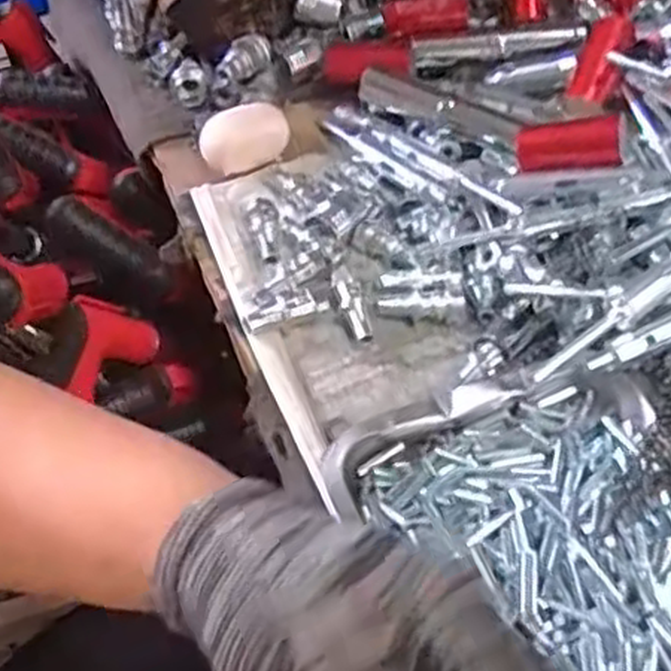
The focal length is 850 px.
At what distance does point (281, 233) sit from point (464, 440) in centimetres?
18.8

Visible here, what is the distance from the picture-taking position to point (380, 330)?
1.696 feet

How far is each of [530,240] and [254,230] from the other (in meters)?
0.174

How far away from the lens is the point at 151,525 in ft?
0.936

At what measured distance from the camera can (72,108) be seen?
743 millimetres

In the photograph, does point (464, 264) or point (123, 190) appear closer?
point (464, 264)

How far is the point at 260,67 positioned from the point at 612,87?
25.3cm

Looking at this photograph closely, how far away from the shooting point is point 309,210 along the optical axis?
558 mm

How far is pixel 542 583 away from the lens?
0.389 m

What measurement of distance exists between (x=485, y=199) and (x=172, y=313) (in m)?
0.258

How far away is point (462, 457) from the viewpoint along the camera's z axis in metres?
0.442

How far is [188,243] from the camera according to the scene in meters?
0.556

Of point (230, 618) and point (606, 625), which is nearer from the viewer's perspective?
point (230, 618)

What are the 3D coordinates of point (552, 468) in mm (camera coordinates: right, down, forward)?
(110, 68, 436)

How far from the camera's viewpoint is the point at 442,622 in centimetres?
23.9

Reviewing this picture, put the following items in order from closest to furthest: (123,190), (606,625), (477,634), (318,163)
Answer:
1. (477,634)
2. (606,625)
3. (318,163)
4. (123,190)

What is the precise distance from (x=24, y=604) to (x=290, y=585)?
0.496 m

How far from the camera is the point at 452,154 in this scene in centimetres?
59.1

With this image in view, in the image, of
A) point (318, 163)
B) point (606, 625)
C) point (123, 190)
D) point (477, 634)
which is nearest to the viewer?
point (477, 634)

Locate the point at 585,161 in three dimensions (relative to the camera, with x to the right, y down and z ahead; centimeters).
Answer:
(15.0, -10.5, 51.8)

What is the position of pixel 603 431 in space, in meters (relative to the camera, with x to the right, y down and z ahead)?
(0.140, 0.050, 0.451)

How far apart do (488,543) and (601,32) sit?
1.154ft

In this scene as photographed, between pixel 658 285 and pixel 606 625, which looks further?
pixel 658 285
